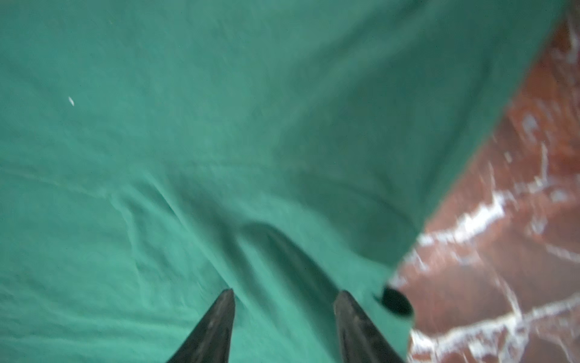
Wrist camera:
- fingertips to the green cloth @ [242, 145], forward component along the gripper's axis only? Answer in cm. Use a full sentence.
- To be level with the green cloth @ [242, 145], the gripper must still advance 7.6 centimeters.
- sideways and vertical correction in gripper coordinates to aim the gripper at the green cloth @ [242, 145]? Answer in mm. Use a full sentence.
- To line the gripper up with the green cloth @ [242, 145] in its own frame, it should move 26 millimeters to the left and 45 millimeters up.
